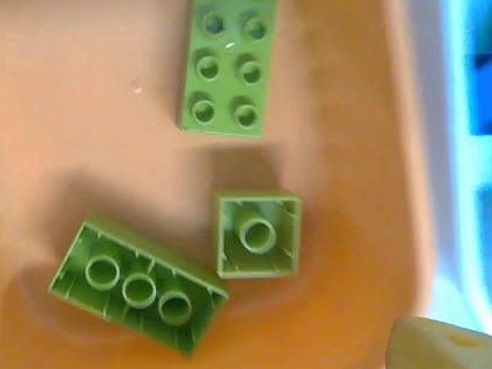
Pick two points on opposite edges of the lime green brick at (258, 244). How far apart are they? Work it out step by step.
Actual size ≈ 3.4 cm
Endpoints: (258, 191), (258, 277)
Size in pixels = 277 − 191 = 86 px
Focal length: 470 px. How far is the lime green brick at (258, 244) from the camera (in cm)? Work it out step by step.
Depth = focal length × actual size ÷ size in pixels = 470 × 3.4 ÷ 86 = 18.6 cm
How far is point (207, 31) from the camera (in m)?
0.17
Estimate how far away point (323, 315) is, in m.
0.18
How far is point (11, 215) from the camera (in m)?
0.20
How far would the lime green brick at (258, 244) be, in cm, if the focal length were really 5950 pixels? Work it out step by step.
Depth = focal length × actual size ÷ size in pixels = 5950 × 3.4 ÷ 86 = 235.2 cm
